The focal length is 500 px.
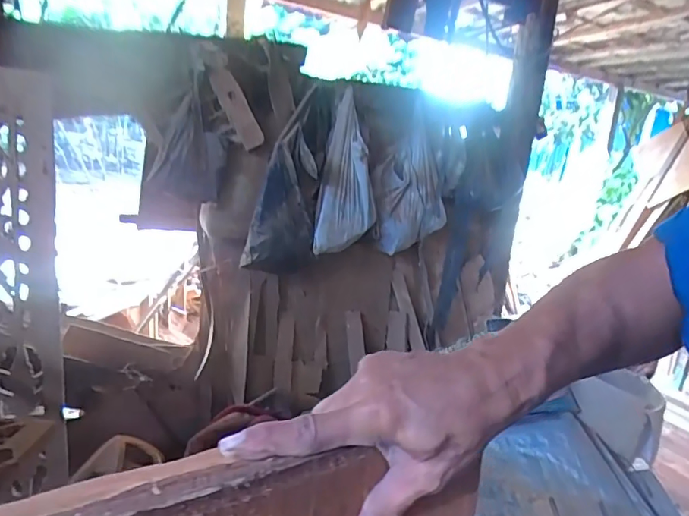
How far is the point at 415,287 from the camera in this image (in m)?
1.692

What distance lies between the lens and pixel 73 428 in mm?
1259

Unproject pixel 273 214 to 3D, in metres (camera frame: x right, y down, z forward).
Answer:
(-0.169, -0.104, 1.202)

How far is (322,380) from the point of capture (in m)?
1.562

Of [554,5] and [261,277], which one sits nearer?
[261,277]

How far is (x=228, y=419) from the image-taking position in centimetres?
126.4

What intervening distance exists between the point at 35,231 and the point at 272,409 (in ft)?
2.447

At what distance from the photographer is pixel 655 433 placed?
140.8 cm

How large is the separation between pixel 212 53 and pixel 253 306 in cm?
66.4

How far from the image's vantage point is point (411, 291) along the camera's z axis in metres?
1.690

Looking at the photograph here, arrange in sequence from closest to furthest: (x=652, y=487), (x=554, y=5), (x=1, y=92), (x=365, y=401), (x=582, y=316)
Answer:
(x=365, y=401) → (x=582, y=316) → (x=1, y=92) → (x=652, y=487) → (x=554, y=5)

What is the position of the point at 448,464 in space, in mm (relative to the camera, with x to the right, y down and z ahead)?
(58, 116, 284)

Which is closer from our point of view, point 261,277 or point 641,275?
point 641,275

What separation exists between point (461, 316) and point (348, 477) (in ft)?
5.144

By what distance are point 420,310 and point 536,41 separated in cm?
107.6

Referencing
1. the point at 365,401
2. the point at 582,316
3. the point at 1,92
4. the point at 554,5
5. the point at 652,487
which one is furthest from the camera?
the point at 554,5

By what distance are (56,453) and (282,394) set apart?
60.2 centimetres

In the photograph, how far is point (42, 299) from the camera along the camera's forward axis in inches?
34.65

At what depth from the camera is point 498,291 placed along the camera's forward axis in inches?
72.36

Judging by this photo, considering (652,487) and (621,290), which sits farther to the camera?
(652,487)

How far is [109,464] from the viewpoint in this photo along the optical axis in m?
1.142

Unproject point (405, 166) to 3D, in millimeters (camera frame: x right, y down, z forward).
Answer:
(193, -289, 1593)
